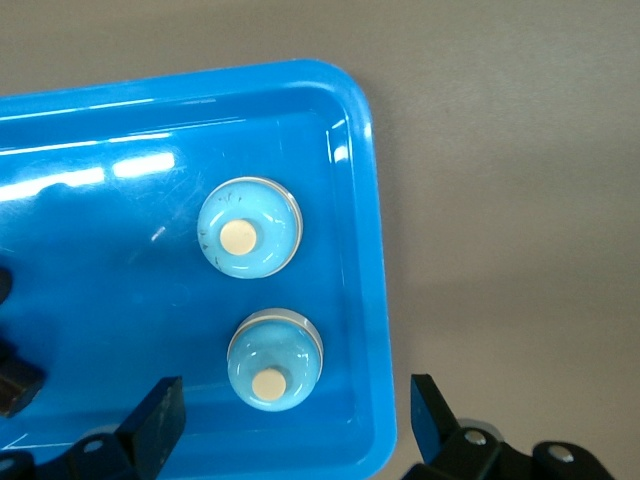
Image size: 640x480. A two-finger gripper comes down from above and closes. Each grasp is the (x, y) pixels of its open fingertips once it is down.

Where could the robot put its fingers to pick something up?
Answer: [[216, 333], [335, 370]]

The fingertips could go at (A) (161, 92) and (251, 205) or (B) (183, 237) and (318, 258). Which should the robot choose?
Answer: B

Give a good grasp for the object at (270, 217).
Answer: [[212, 167], [292, 280]]

